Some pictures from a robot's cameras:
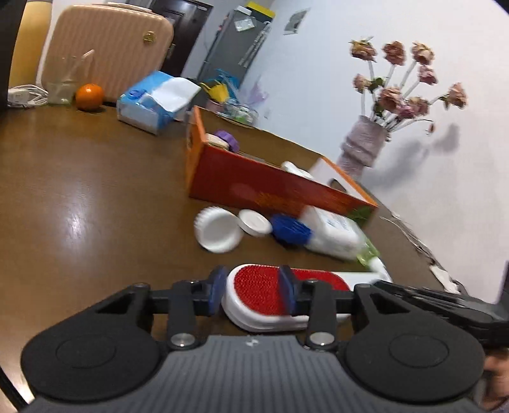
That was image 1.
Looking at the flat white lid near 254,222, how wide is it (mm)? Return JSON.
{"value_mm": 44}
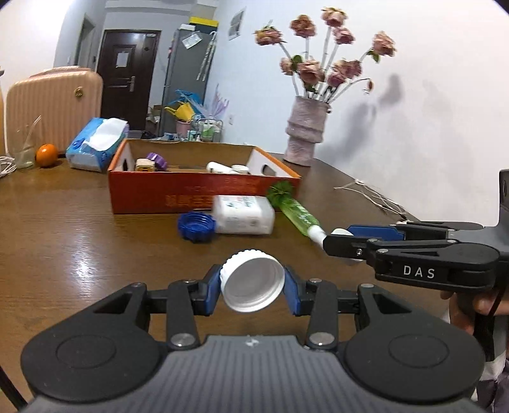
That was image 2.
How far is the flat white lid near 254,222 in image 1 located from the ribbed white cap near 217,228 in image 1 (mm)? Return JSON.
{"value_mm": 70}
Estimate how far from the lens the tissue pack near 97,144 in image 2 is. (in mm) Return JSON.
{"value_mm": 425}
